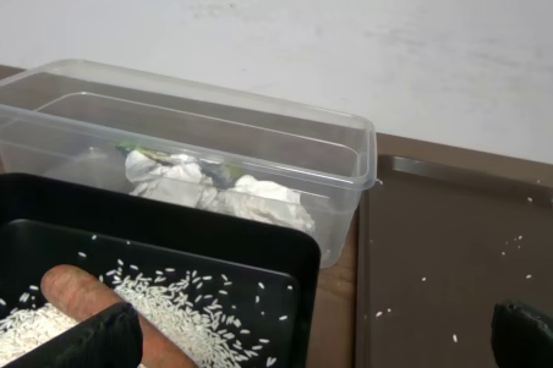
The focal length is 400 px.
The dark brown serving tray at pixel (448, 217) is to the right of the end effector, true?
Yes
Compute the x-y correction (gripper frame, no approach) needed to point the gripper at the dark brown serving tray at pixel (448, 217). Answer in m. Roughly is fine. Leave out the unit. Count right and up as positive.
(0.15, -0.16)
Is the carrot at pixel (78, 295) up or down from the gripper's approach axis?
down
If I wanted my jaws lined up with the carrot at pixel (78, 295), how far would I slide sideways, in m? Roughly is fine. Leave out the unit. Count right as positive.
-0.15
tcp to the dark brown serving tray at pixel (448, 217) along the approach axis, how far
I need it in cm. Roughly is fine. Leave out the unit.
31
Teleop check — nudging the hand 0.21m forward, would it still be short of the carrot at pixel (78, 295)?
No
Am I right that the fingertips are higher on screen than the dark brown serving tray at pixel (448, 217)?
No
